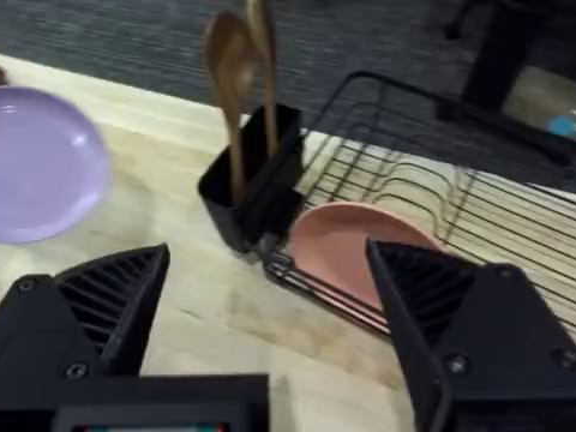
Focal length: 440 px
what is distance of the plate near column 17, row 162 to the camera 445 mm
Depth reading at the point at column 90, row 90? 714 mm
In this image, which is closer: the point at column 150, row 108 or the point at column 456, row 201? The point at column 456, row 201
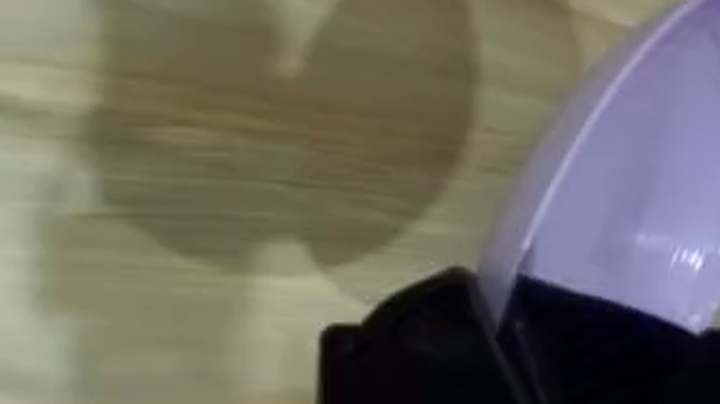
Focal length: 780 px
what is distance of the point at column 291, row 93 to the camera 362 mm
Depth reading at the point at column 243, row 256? 370 mm
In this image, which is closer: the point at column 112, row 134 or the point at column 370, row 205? The point at column 112, row 134
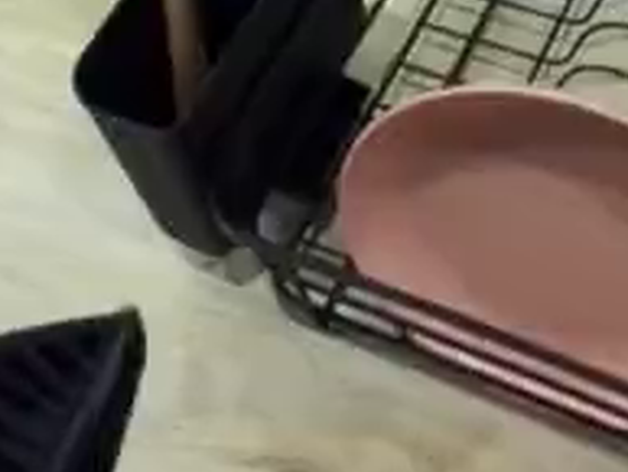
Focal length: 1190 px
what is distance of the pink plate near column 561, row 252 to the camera 450 mm
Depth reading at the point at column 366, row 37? 605 mm
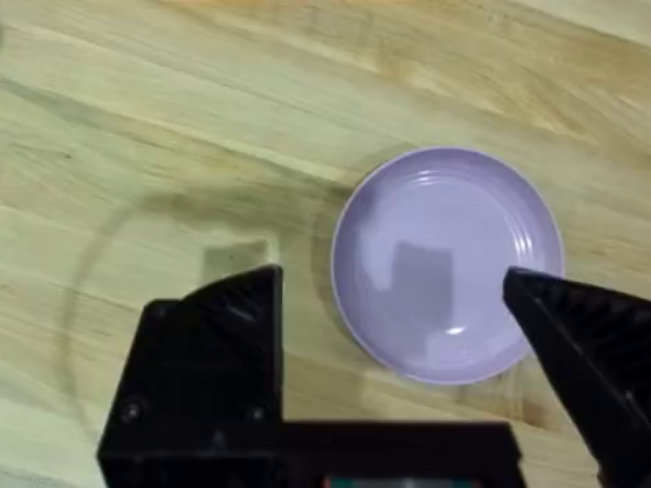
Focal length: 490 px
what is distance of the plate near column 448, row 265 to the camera 395 mm
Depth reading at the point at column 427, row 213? 395 mm
